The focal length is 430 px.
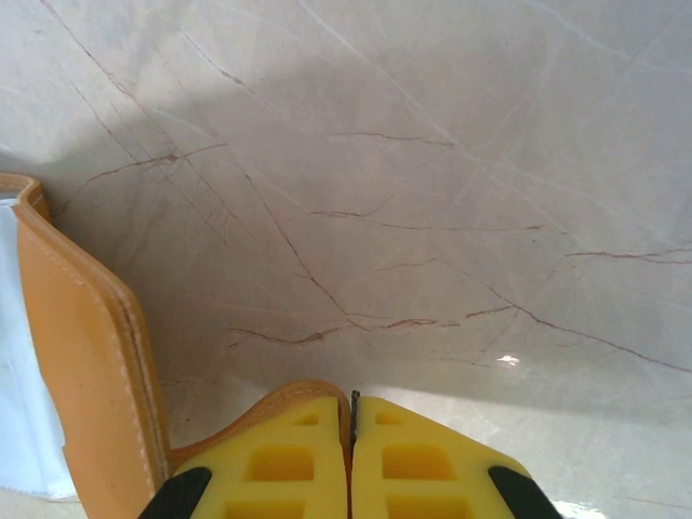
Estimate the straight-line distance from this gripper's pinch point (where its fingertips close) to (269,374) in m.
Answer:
0.028

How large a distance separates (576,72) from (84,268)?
0.313 feet

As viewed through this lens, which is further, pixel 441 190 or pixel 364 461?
pixel 441 190

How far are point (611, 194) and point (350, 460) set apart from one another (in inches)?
2.61

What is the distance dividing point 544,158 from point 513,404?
0.056 metres

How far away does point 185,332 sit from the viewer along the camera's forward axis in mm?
113

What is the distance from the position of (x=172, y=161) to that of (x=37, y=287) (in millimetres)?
39

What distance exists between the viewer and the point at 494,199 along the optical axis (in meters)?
0.084

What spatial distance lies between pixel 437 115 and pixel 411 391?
63 millimetres

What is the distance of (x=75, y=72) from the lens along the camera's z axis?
96 millimetres

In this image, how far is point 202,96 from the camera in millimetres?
91

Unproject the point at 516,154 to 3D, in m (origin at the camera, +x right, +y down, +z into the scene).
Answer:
(0.033, -0.020, 0.080)

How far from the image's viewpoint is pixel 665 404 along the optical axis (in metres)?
0.089

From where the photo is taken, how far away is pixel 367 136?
8.5 cm

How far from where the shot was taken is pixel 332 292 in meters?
0.099

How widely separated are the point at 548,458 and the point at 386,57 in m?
0.097

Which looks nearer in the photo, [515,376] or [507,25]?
[507,25]

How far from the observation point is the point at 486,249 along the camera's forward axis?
87mm

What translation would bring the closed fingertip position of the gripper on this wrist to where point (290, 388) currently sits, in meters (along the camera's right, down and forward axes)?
(-0.014, -0.003, 0.015)

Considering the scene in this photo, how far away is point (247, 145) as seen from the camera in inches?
3.62

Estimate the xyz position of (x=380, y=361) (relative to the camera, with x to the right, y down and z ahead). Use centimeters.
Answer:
(0.9, 2.4, 10.2)

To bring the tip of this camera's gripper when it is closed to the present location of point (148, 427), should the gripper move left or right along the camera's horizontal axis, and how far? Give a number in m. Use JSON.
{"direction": "left", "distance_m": 0.037}

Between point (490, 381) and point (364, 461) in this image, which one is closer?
point (364, 461)

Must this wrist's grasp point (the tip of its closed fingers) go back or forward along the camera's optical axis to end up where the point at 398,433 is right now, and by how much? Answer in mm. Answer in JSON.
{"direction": "back", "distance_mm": 20}

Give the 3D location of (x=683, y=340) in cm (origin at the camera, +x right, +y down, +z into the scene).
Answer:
(6.8, 1.6, 8.4)
